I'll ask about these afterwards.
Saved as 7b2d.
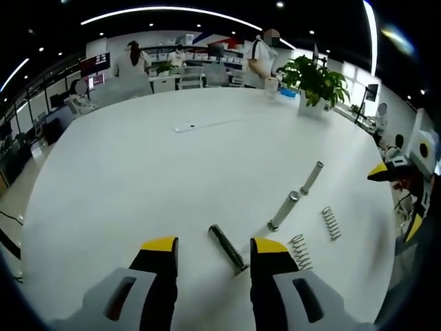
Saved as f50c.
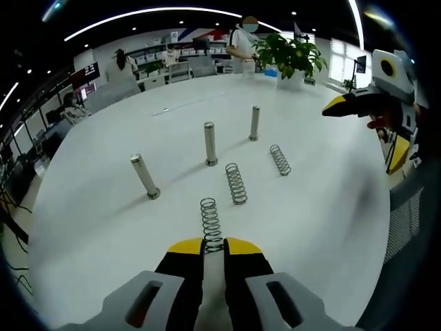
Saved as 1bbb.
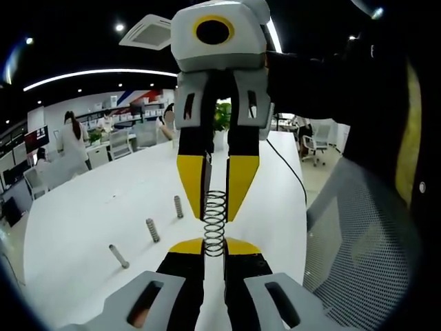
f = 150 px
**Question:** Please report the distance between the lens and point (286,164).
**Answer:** 62.6 centimetres

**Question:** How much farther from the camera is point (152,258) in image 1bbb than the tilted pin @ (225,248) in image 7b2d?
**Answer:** 8.9 centimetres

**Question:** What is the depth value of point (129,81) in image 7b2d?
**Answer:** 80.0 centimetres

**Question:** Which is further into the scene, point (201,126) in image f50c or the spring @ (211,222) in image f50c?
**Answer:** Point (201,126) in image f50c

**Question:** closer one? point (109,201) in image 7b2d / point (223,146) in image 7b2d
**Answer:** Point (109,201) in image 7b2d

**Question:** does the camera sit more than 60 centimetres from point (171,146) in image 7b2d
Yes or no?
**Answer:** No

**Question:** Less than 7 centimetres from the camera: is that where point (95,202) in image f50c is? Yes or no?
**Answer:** No

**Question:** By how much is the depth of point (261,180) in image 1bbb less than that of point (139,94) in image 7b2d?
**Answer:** 40.0 centimetres

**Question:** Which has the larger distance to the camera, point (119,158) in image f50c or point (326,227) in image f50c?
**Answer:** Point (119,158) in image f50c

